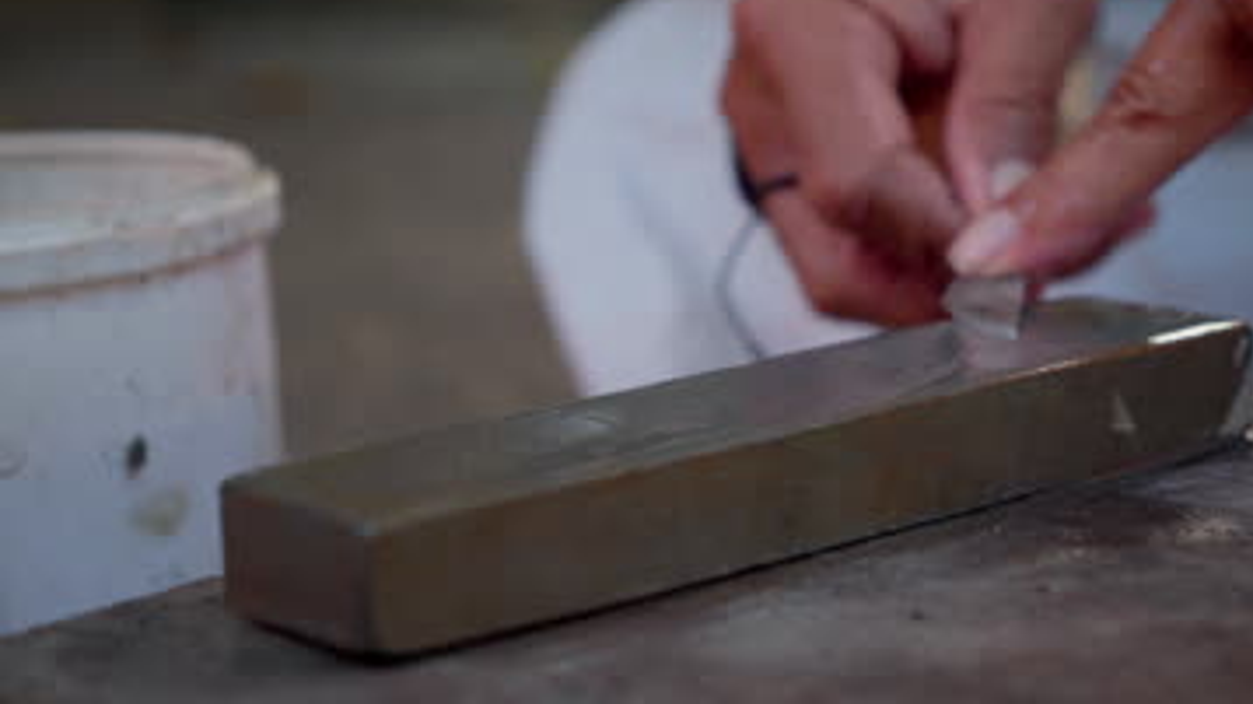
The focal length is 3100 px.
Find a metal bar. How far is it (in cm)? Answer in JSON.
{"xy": [719, 471], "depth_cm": 57.8}
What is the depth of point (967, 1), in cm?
77.2
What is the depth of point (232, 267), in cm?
69.9
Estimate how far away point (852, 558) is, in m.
0.59
